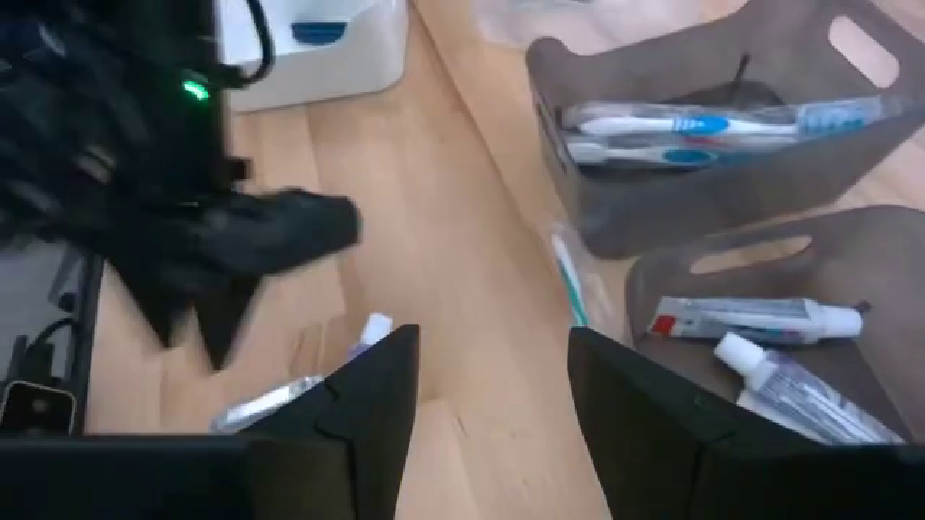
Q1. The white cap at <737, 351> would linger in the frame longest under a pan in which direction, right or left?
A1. right

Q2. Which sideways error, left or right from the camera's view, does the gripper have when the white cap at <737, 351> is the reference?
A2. left

